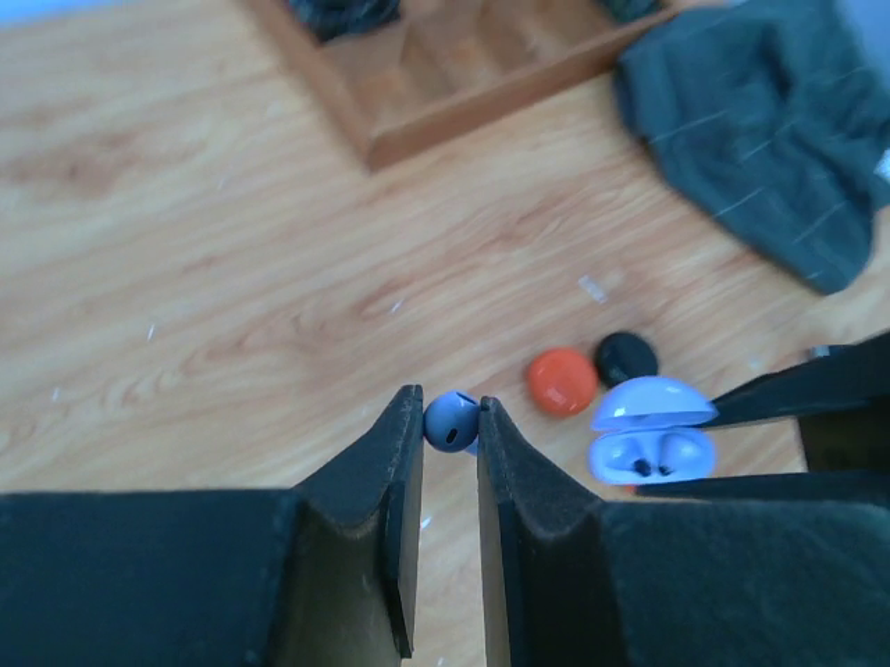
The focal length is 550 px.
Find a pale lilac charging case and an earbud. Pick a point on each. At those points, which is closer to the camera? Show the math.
Pale lilac charging case: pixel (647, 416), depth ≈ 20.6 cm
Earbud: pixel (452, 416), depth ≈ 14.3 cm
Compare the depths: 14.3 < 20.6
Answer: earbud
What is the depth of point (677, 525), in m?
0.033
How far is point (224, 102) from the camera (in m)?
0.435
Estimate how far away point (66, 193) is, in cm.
38.2
